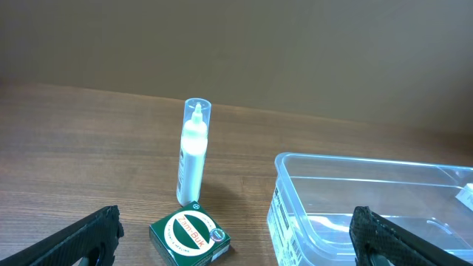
> What horizontal-and-vertical displacement aligns the gripper with the green Zam-Buk box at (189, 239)? Answer in cm.
It needs 4.9cm left and 13.8cm down.
> Along the tool's pointing axis, how far past the tip is the green Zam-Buk box? Answer in cm.
The green Zam-Buk box is 10.5cm ahead.
> Measure how far the container at (408, 191) is from the gripper's fingertips. Answer in cm.
My estimate: 35.5cm.
